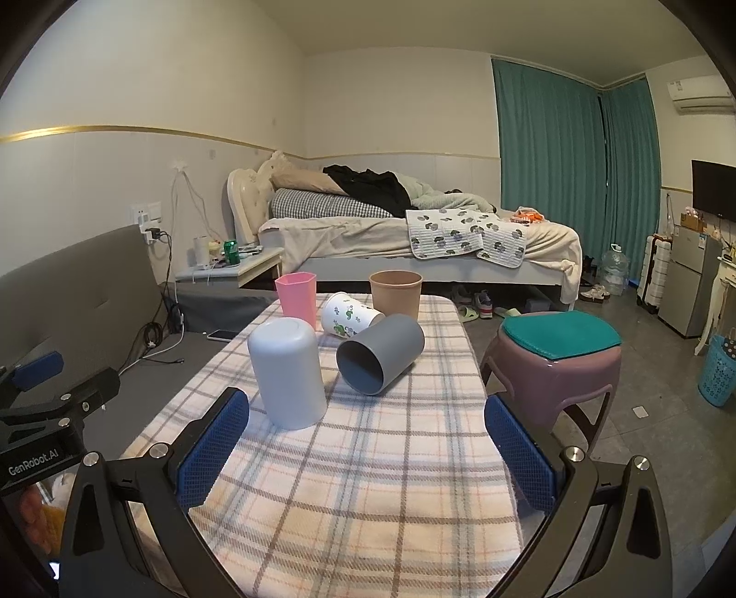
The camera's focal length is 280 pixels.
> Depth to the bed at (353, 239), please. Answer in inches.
Maybe 61 inches.
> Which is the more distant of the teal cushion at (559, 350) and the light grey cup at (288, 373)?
My answer is the teal cushion.
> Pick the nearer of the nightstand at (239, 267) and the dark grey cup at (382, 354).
It looks like the dark grey cup is nearer.
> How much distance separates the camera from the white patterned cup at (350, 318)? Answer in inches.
The camera is 16 inches from the white patterned cup at (350, 318).
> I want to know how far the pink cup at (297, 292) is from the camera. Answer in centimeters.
Its depth is about 44 centimeters.
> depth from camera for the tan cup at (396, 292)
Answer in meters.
0.43 meters or so.
